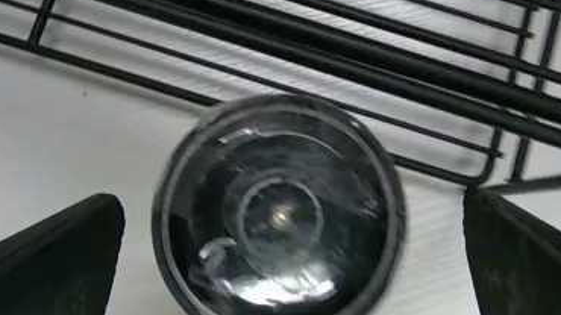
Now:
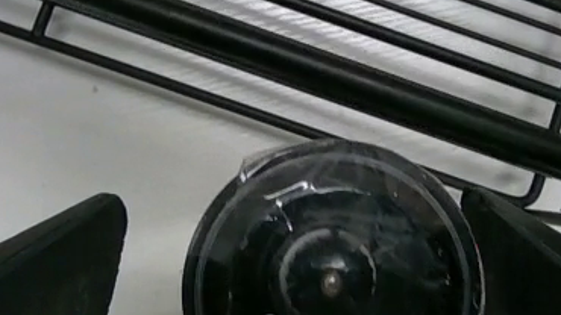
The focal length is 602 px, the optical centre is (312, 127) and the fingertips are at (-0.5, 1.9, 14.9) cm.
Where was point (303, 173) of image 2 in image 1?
[251, 120]
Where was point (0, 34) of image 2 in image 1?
[0, 45]
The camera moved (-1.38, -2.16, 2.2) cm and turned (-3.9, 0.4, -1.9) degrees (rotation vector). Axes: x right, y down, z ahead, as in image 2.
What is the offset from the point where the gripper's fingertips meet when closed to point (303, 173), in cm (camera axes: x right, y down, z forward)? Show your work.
Same point in image 1: (251, 120)
Lens distortion: small
Corrected for the turn = (251, 120) rotated by (3.9, -0.4, 1.9) degrees = (247, 77)
Disparity in y = 77 − 173 = -96 px
Pixels from centre = 77 − 127 = -50 px
Depth = (focal length × move down − pixels from centre × move ahead) / disparity = (602 × (-2.16) − (-50) × 2.2) / (-96) = (-1300.32 − (-110)) / (-96) = -1190.32 / (-96) = 12.4 cm
Right of the camera = (x − centre x) × depth / focal length = (303 − 312) × 12.4 / 602 = -0.2 cm
Down from the camera = (y − centre y) × depth / focal length = (173 − 127) × 12.4 / 602 = 0.9 cm
Offset = (right, down, depth) − fingertips = (-0.2, 0.9, 12.4) − (-0.5, 1.9, 14.9) = (0.3, -1.0, -2.5) cm
Between the fingers? no
